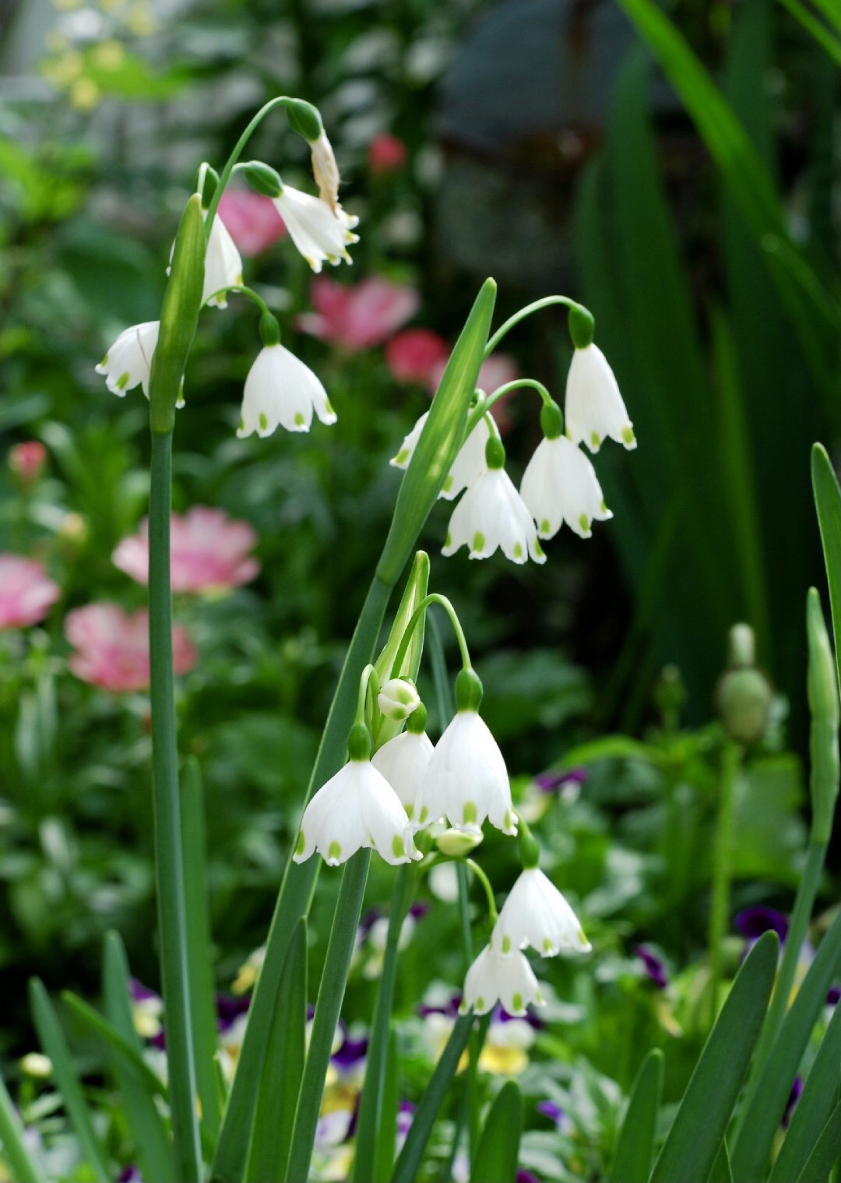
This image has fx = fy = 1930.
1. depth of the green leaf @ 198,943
399 millimetres.
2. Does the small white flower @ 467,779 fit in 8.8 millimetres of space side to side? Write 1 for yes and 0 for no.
0
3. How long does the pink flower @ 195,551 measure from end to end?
51 millimetres.
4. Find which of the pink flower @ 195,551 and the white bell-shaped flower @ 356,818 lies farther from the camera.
The pink flower.
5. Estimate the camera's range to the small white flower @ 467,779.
299 millimetres.
